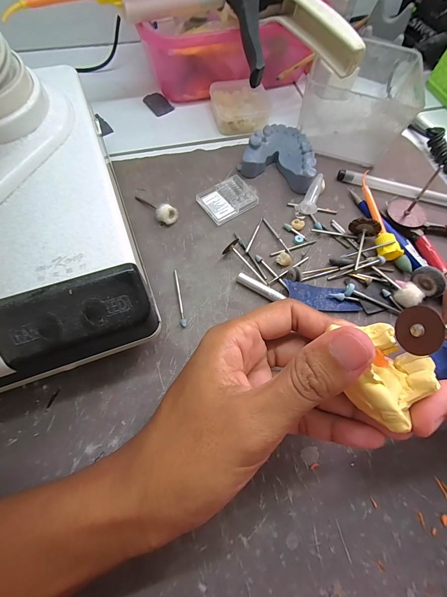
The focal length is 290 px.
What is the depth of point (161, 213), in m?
0.233
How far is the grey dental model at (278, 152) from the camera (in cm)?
26.2
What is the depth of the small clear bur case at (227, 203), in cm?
24.9
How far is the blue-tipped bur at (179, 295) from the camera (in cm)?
21.1
